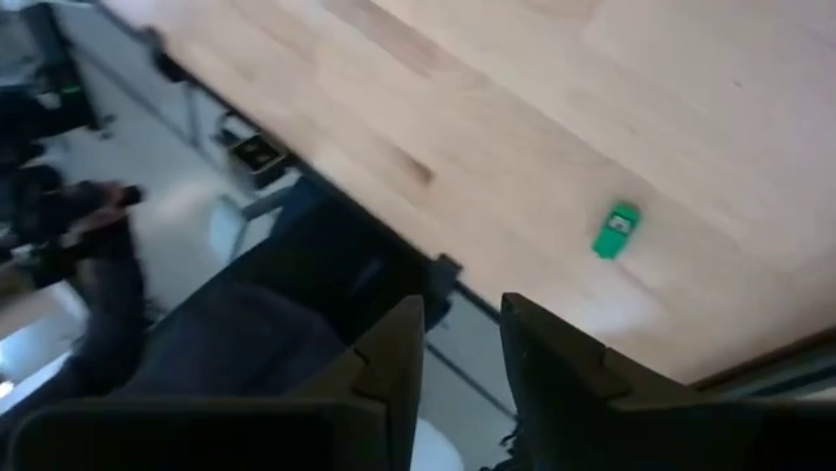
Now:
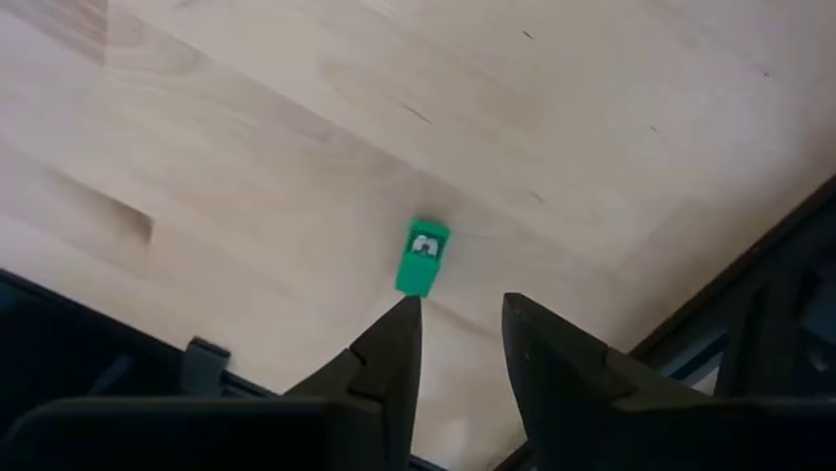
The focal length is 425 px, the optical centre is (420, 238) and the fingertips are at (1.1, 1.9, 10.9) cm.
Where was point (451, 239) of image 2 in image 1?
[641, 222]
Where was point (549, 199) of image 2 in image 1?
[732, 204]
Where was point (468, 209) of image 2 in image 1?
[660, 203]
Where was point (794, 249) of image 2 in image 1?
out of view
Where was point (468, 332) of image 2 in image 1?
[642, 291]
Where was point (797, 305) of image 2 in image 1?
out of view
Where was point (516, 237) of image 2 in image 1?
[697, 229]
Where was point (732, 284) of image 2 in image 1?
out of view
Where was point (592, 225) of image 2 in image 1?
[766, 229]
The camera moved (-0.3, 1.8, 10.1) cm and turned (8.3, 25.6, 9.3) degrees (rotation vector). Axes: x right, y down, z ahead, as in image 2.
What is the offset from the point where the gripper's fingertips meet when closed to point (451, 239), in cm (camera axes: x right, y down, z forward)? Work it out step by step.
In image 1: (641, 222)
Lens distortion: small, but the point shifts too little to triangulate reliably
Depth ≈ 20.1 cm
Right of the camera = (x − centre x) × depth ÷ focal length = (451 − 420) × 20.1 ÷ 425 = 1.5 cm
Down from the camera = (y − centre y) × depth ÷ focal length = (239 − 238) × 20.1 ÷ 425 = 0.0 cm
From the fingertips = (right, down, depth) − fingertips = (1.5, 0.0, 20.1) − (1.1, 1.9, 10.9) = (0.4, -1.9, 9.2) cm
Between the fingers? no
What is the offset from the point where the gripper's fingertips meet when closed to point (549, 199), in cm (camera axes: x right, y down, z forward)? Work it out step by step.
In image 1: (732, 204)
Lens distortion: small
With the camera's turn undone = (732, 204) rotated by (-8.3, -25.6, -9.3) degrees = (497, 240)
Shift in x = 497 − 549 = -52 px
Pixels from centre = 497 − 420 = 77 px
Depth = (focal length × move right − pixels from centre × move ahead) ÷ shift = (425 × (-0.3) − 77 × 10.1) ÷ (-52) = (-127.5 − 777.7) ÷ (-52) = -905.2 ÷ (-52) = 17.4 cm
Right of the camera = (x − centre x) × depth ÷ focal length = (549 − 420) × 17.4 ÷ 425 = 5.3 cm
Down from the camera = (y − centre y) × depth ÷ focal length = (199 − 238) × 17.4 ÷ 425 = -1.6 cm
From the fingertips = (right, down, depth) − fingertips = (5.3, -1.6, 17.4) − (1.1, 1.9, 10.9) = (4.2, -3.5, 6.5) cm
Between the fingers? no
